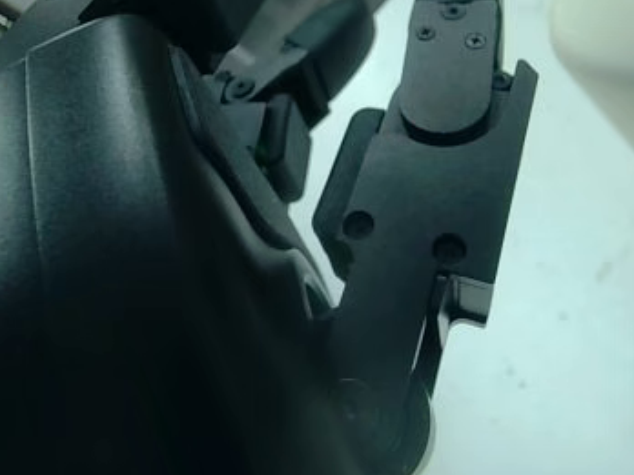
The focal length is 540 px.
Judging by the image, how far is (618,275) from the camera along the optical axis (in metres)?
0.247

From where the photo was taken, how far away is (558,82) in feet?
1.001

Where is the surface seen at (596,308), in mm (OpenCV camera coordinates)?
(129, 32, 250)

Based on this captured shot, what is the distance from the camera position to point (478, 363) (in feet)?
0.936

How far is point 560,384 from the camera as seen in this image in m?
0.252

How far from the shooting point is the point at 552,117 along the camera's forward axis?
0.983 feet

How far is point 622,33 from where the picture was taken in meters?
0.115

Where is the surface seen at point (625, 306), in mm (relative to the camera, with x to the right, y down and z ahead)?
(138, 31, 242)

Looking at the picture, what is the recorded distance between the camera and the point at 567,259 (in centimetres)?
26.8

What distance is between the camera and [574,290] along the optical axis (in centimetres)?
26.1

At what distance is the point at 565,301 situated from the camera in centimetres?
26.2

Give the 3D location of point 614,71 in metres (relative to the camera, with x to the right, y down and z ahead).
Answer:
(0.069, -0.038, 0.118)
